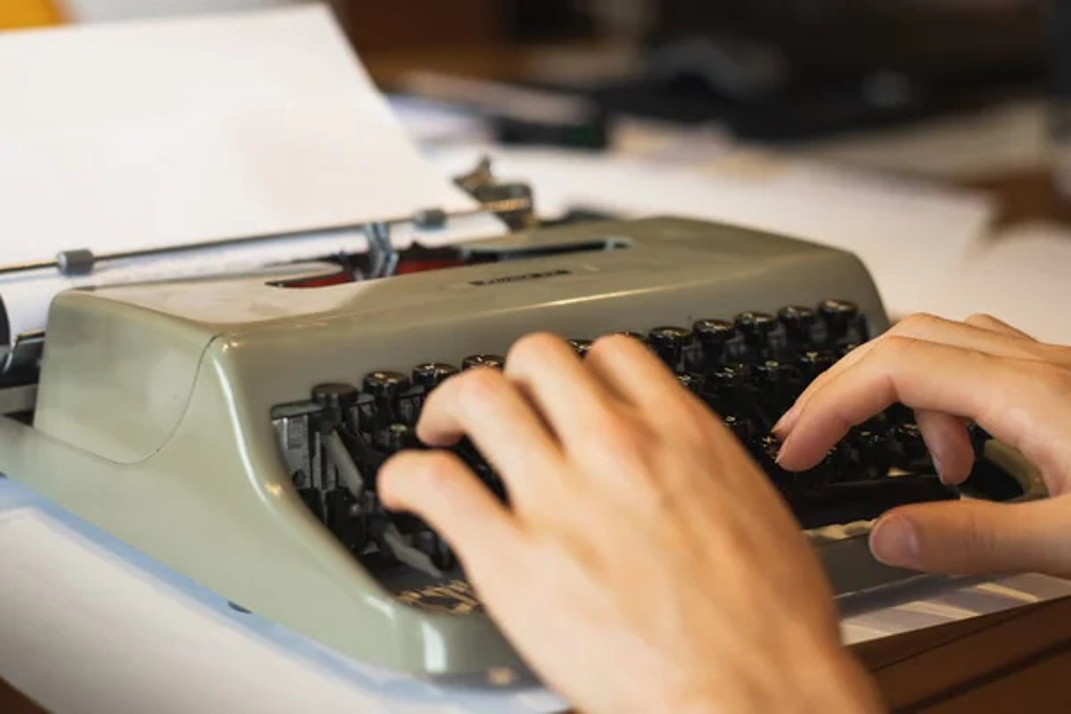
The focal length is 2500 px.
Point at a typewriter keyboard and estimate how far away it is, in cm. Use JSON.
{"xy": [702, 365], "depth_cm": 82.2}
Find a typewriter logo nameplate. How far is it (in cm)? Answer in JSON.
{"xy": [522, 277], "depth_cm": 84.3}
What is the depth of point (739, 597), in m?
0.638
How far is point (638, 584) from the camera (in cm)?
63.7
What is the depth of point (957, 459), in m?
0.776
